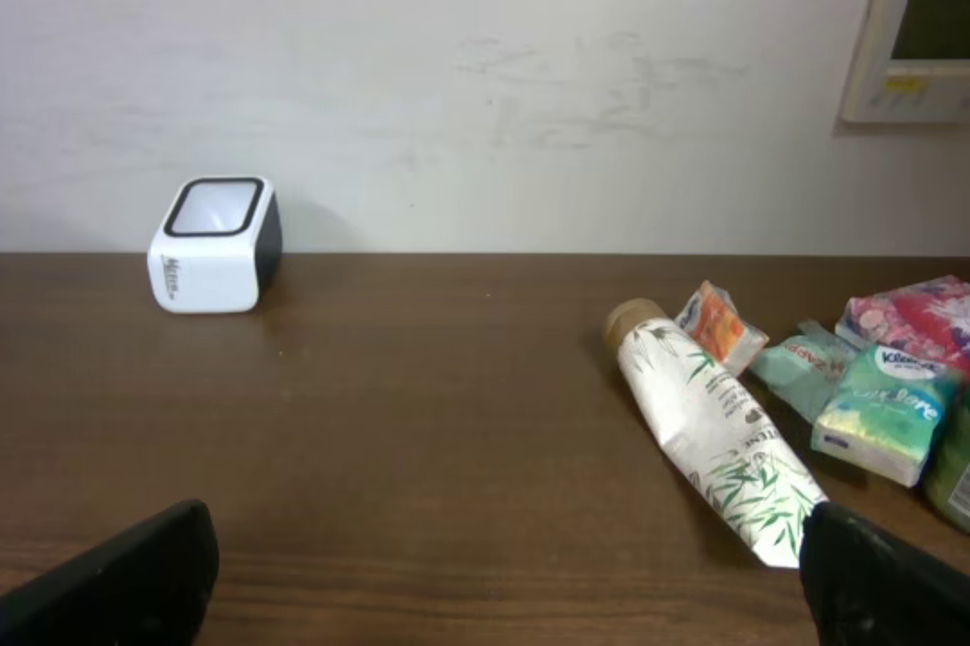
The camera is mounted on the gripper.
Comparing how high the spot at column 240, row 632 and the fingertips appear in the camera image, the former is lower.
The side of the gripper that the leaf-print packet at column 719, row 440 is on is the right.
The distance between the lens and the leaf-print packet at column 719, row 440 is 33 centimetres.
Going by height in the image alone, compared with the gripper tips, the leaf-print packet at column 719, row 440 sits higher.
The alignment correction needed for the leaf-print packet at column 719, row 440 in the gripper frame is 12 centimetres to the right and 12 centimetres down.
